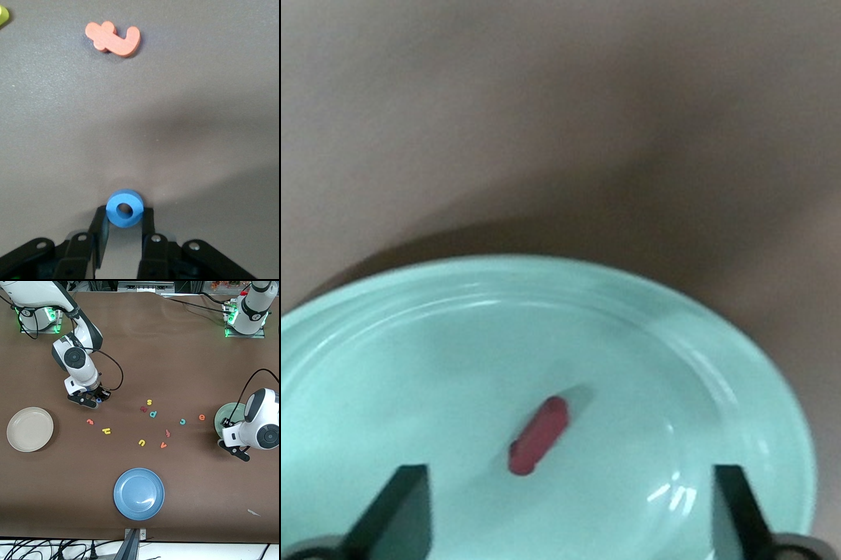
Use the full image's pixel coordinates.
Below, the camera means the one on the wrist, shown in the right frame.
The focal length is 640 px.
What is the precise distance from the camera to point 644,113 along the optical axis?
171 mm

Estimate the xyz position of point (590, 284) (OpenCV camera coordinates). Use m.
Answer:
(0.008, 0.001, 0.169)

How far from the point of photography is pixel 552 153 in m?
0.175

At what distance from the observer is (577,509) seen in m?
0.226

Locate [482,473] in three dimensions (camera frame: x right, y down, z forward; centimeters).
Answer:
(-2.6, 6.4, 21.6)

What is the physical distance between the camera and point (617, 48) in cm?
16.3

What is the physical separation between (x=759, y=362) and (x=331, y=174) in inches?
5.04

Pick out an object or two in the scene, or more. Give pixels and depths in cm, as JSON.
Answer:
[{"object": "green plate", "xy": [296, 416], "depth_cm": 19.7}]

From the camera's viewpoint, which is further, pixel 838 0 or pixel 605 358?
pixel 605 358

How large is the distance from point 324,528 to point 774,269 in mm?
170

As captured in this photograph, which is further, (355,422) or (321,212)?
(355,422)

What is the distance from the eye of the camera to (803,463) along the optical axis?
0.643ft

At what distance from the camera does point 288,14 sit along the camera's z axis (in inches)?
6.13

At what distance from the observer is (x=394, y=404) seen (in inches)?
7.91

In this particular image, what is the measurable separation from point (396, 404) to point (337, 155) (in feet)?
0.254

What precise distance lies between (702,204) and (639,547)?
0.431 ft

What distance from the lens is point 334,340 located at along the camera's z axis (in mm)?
182
